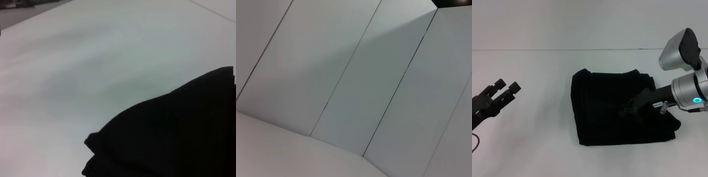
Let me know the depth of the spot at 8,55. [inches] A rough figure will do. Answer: The range from the camera to the spot at 8,55 is 20 in.
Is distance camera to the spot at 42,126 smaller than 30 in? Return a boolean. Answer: true
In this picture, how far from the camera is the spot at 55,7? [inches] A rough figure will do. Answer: The camera is separated from the spot at 55,7 by 25 in.
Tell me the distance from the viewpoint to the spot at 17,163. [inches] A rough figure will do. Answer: The camera sees the spot at 17,163 at a depth of 12 in.
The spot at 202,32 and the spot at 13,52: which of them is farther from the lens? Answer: Of the pair the spot at 202,32 and the spot at 13,52, the one farther out is the spot at 13,52.
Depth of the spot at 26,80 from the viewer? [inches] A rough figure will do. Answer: Relative to the camera, the spot at 26,80 sits at a depth of 17 in.
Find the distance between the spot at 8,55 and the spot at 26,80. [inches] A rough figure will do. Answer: The spot at 26,80 lies at a distance from the spot at 8,55 of about 4 in.
